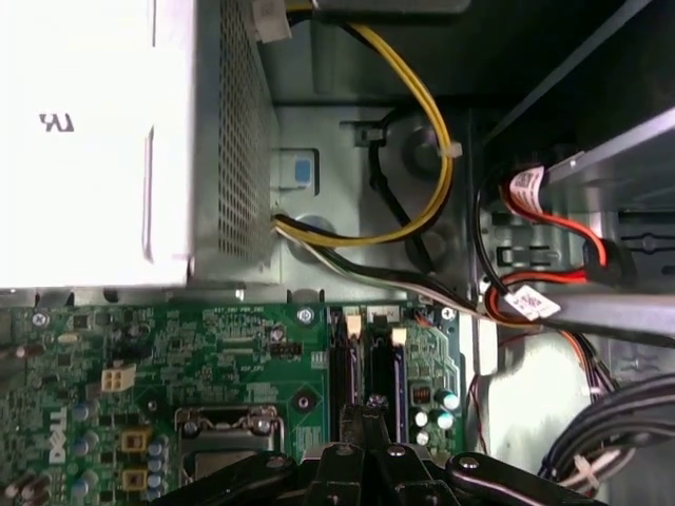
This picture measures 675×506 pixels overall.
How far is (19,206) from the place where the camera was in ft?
0.24

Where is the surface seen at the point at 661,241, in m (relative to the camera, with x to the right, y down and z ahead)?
(0.178, -0.009, 0.225)

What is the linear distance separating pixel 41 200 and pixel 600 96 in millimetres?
153

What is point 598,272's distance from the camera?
0.14 metres

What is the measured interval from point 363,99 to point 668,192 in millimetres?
149

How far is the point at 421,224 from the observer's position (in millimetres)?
171

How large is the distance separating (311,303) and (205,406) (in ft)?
0.24

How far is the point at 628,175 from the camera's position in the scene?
6.01 inches

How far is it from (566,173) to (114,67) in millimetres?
146

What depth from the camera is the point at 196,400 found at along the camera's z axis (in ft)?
0.69

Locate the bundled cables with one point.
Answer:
(427, 103)

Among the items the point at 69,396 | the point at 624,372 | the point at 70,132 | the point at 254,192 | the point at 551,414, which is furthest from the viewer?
the point at 551,414

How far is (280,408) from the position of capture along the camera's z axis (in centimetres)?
21.0

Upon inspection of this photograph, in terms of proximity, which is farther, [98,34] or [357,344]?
[357,344]

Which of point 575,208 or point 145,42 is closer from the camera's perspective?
point 145,42

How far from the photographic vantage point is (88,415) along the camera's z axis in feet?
0.67

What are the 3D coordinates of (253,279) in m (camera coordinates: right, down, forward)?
(-0.027, 0.007, 0.137)

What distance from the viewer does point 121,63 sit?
0.07 metres
